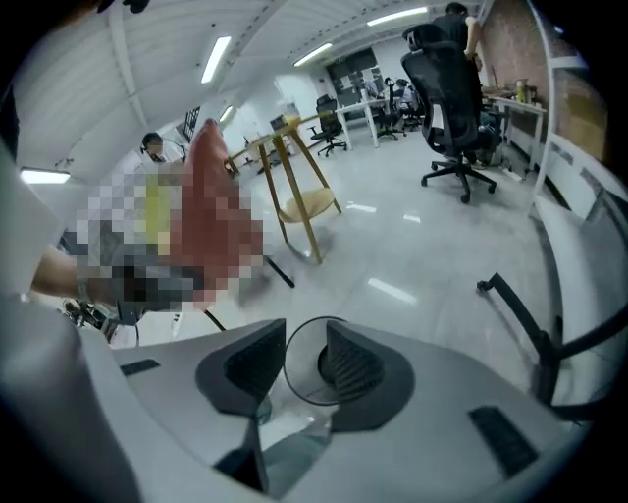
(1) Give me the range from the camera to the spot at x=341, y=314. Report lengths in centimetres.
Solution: It's roughly 63.6 cm from the lens.
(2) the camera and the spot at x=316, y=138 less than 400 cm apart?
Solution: yep
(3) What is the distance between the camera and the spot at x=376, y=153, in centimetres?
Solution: Looks like 179.4 cm.
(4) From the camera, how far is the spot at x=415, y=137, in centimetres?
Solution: 186.2 cm or so.
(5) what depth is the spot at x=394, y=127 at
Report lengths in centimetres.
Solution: Its depth is about 207.3 cm.
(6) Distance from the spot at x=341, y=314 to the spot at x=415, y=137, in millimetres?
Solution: ~3071 mm
